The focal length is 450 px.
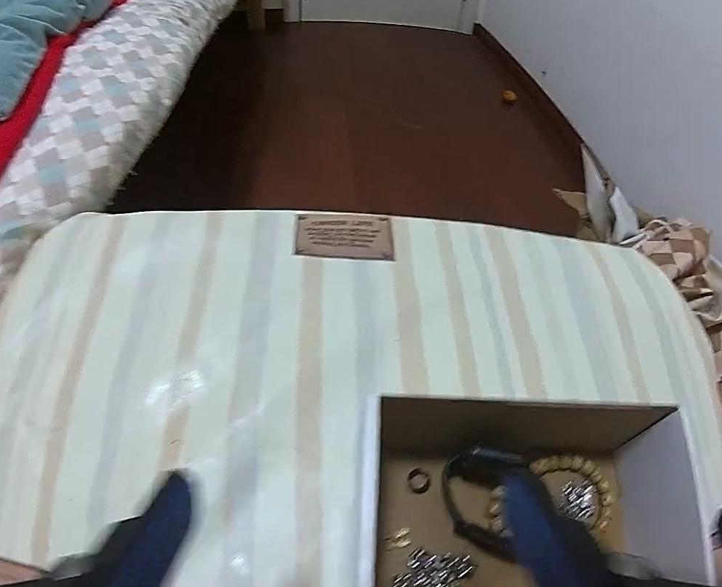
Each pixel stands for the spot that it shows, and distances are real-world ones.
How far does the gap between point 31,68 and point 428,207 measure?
90.1cm

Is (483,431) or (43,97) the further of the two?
(43,97)

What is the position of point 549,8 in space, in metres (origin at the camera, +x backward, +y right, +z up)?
(-1.331, 0.705, 1.100)

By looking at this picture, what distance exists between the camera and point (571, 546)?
7.2 cm

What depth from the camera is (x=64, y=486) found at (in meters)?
0.20

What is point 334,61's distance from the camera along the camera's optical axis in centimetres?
160.5

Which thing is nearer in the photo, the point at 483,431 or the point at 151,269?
the point at 483,431

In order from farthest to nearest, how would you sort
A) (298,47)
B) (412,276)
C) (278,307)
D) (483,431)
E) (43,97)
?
(298,47), (43,97), (412,276), (278,307), (483,431)

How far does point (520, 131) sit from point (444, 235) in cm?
126.6

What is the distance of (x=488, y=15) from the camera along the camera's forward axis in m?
1.85

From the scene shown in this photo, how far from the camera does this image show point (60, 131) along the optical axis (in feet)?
1.31

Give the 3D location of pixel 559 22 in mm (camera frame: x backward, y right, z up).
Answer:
(-1286, 710, 1002)

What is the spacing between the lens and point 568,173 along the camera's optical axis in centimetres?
128.7

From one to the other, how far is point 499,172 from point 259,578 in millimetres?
1232

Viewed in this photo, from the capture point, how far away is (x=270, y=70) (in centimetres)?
152.0

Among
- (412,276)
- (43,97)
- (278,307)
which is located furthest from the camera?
(43,97)

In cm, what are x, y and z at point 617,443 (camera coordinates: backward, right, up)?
(-23.6, 16.3, -8.9)

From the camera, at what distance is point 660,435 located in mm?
208

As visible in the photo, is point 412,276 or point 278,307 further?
point 412,276

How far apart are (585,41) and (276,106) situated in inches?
40.79

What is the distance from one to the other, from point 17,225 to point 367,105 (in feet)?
4.11

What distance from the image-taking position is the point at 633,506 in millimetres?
219

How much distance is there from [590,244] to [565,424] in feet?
0.74
